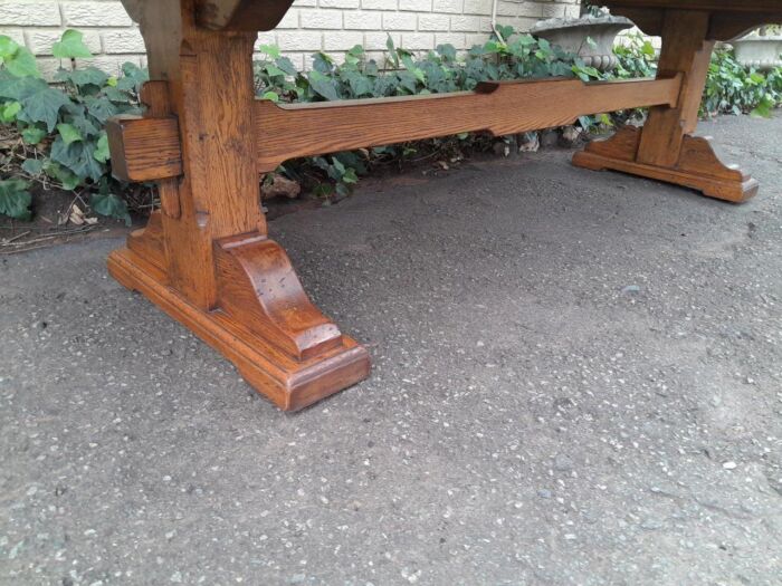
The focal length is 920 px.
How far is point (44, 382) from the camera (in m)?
1.907
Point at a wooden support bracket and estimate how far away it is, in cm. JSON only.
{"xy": [678, 173], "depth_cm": 316.6}
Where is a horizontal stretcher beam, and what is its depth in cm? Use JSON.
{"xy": [389, 119], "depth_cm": 214.5}
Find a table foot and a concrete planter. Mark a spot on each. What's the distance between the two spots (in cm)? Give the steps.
Table foot: pixel (258, 327), depth ≈ 190.7 cm
Concrete planter: pixel (582, 32), depth ≈ 401.2 cm
Gap in the image plane ≈ 164.5 cm
Depth gap = 401.2 - 190.7 = 210.5 cm
Straight-line distance = √(gap in the image plane² + depth gap²) = √(164.5² + 210.5²) = 267.2 cm
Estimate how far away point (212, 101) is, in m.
1.854
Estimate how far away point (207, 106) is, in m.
1.852
